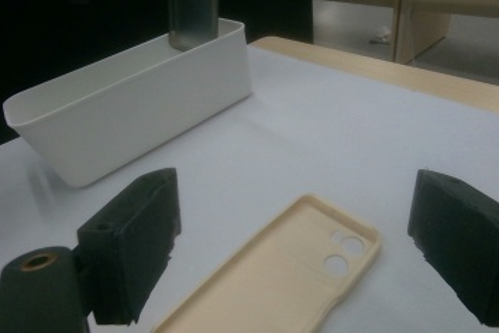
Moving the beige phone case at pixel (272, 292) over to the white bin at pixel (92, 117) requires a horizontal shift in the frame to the left.
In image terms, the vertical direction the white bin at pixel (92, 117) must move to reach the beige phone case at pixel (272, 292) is down.
